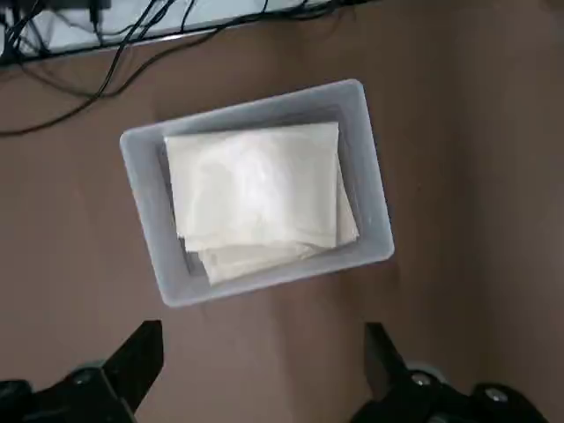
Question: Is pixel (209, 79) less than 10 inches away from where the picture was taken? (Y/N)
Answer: N

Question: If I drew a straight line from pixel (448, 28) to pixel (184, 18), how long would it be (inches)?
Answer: About 16.3 inches

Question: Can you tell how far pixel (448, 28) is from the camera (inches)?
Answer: About 21.0 inches

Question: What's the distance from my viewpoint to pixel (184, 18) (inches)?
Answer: About 20.9 inches

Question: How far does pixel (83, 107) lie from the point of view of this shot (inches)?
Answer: About 21.3 inches

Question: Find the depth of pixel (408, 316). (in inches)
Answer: About 22.7 inches

